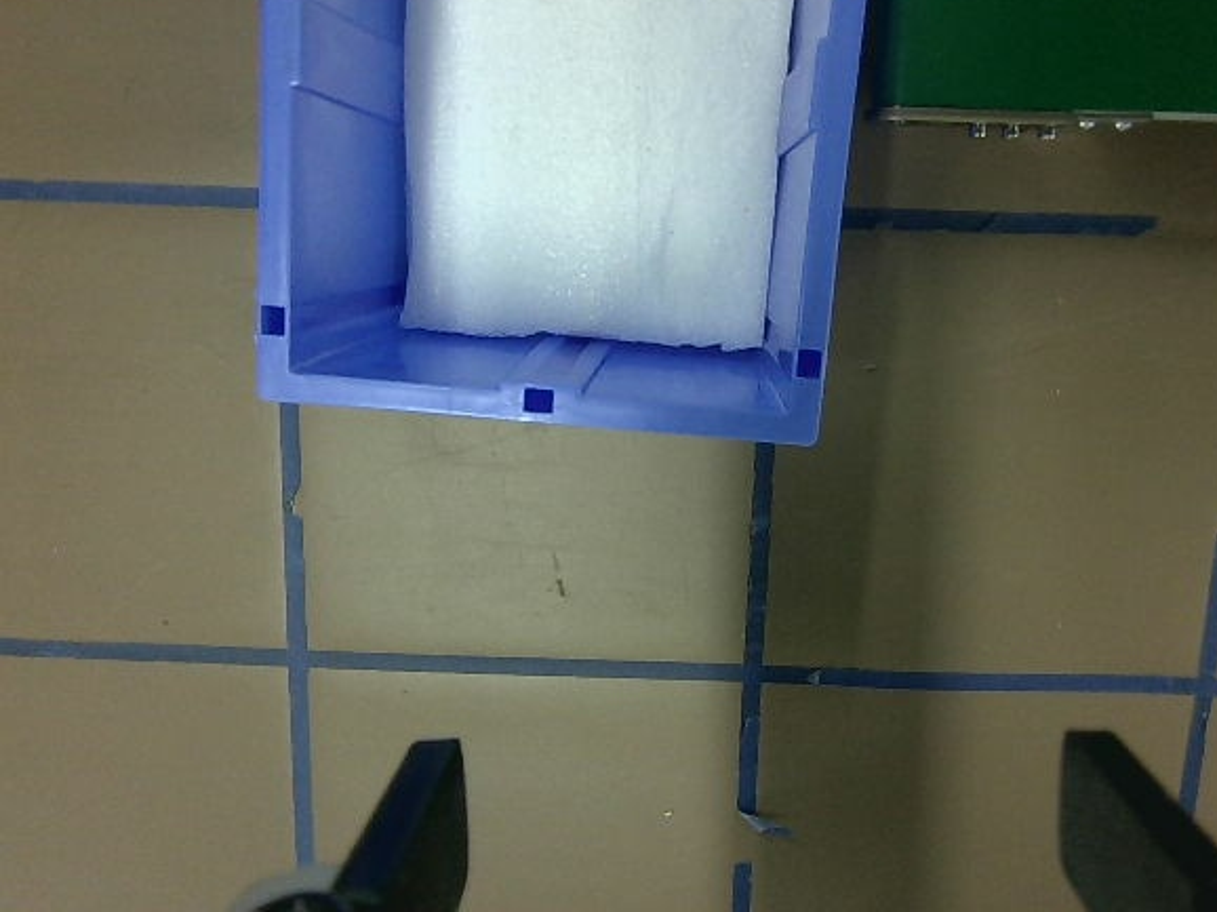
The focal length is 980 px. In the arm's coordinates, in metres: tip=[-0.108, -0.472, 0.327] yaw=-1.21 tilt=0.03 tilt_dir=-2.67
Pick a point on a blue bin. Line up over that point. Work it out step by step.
Blue bin: pixel (333, 348)
Going straight down, the gripper lands at: (706, 428)
Error right in the image ≈ -0.147 m
Error up in the image ≈ 0.052 m
Image right, in the arm's axes = (cos(yaw), sin(yaw)) = (cos(-1.21), sin(-1.21)) = (0.353, -0.936)
Image up, in the arm's axes = (-sin(yaw), cos(yaw)) = (0.936, 0.353)
Move = error right × image right + error up × image up = -0.147 × (0.353, -0.936) + 0.052 × (0.936, 0.353) = (-0.003, 0.156) m
New position = tip + move = (-0.108, -0.472) + (-0.003, 0.156) = (-0.111, -0.316) m
Distance to move = √((-0.003)² + 0.156²) = 0.156 m
Lined up before moving (within 0.02 m)? 0.156 ≥ 0.02, so no
